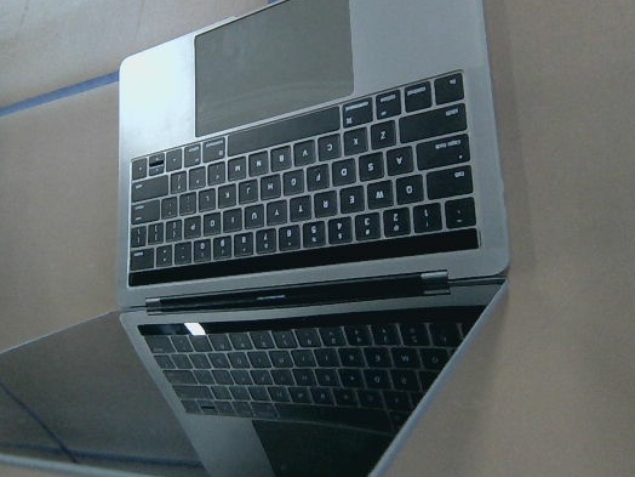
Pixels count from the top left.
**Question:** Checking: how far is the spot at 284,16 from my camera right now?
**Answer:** Looks like 40 cm.

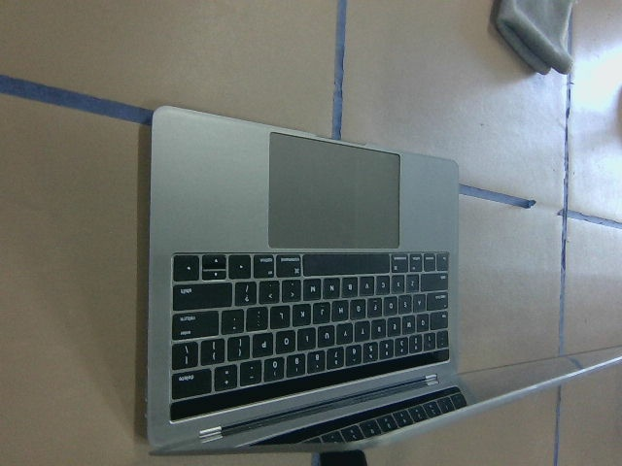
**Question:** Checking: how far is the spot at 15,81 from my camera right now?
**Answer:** Looks like 24 cm.

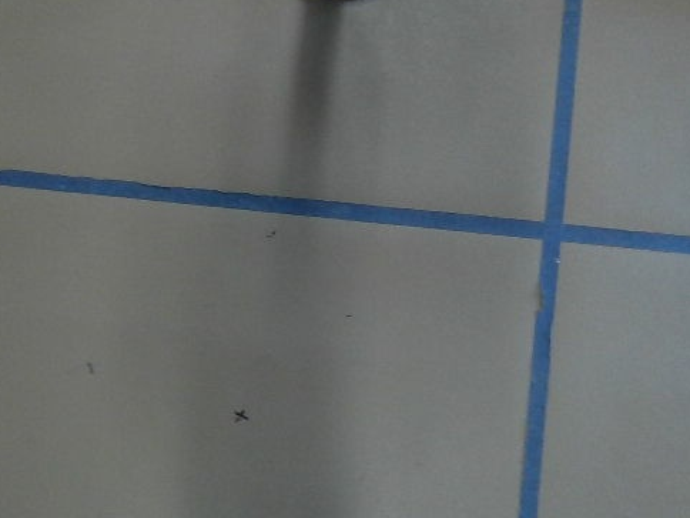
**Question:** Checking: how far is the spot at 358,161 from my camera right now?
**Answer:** Looks like 40 cm.

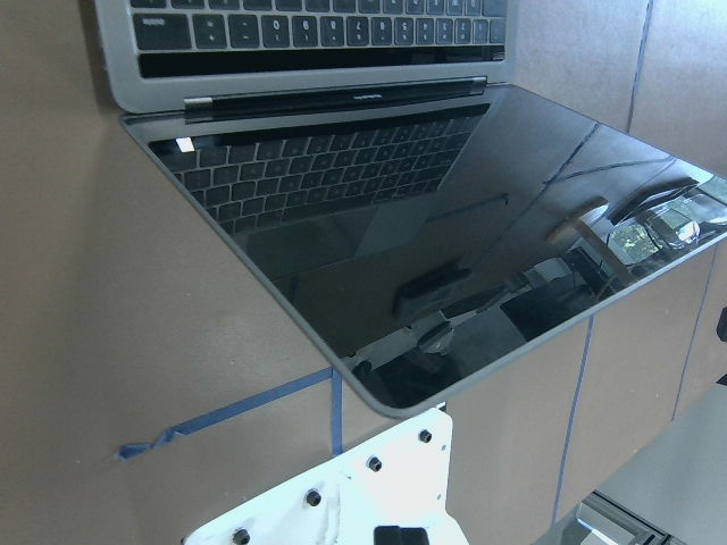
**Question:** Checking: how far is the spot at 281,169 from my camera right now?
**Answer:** Looks like 24 cm.

